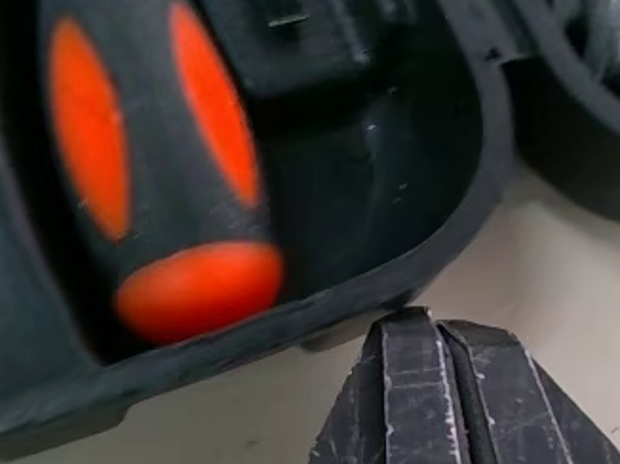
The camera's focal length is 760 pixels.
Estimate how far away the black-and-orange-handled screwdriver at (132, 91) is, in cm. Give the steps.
True span ≈ 2.6 cm
Endpoints: (50, 112), (227, 69)
Apparent span = √((227 - 50)² + (112 - 69)²) = 182 px
Depth = focal length · true span / apparent span = 760 · 2.6 / 182 = 10.9 cm
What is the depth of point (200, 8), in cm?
12.3
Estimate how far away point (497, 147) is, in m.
0.109
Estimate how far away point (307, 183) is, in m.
0.126
